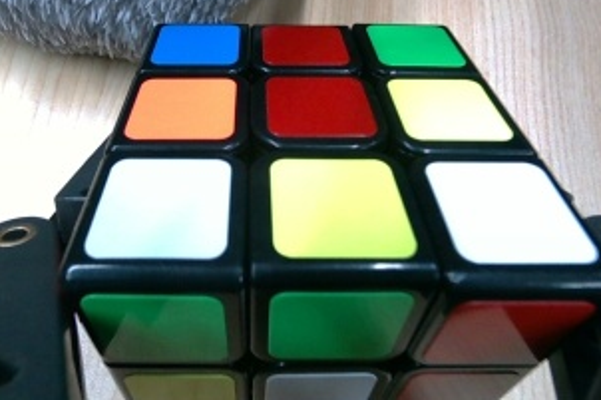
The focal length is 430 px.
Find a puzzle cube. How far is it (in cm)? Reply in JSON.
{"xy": [337, 192], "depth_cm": 5.5}
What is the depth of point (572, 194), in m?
0.122
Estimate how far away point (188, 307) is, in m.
0.051
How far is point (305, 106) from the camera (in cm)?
6.7
